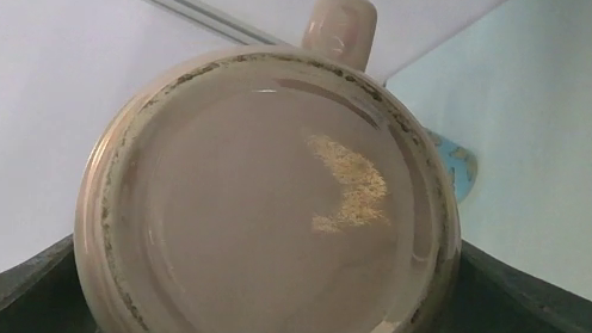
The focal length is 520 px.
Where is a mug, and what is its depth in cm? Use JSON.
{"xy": [267, 228], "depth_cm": 10.2}
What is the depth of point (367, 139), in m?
0.11
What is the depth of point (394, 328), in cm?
10.0
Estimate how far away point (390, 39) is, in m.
0.87
